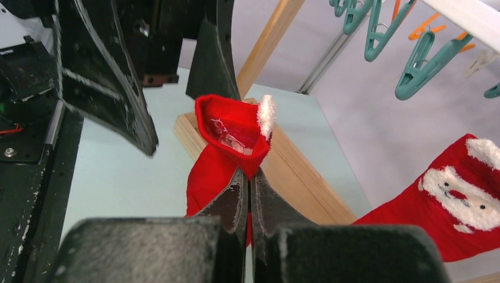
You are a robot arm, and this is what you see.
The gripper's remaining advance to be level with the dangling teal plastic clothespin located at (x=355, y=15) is 8 in.
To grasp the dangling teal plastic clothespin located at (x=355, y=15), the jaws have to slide right.
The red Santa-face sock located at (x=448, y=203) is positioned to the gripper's right.
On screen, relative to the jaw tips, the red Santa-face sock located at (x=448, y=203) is lower.
